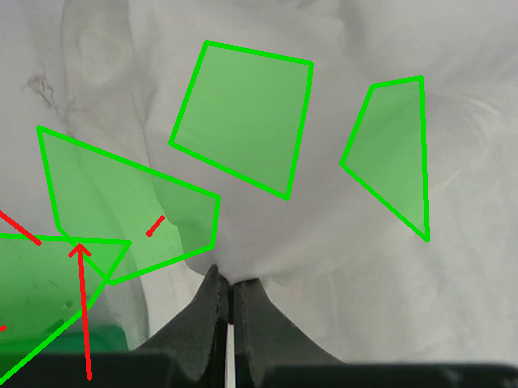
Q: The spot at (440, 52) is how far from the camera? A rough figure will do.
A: 276 mm
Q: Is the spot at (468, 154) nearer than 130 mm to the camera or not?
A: no
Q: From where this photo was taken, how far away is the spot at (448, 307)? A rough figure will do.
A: 287 mm
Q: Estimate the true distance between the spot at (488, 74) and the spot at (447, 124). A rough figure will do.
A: 43 mm
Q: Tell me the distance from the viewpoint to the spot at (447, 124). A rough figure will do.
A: 269 mm
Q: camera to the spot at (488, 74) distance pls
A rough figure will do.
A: 279 mm
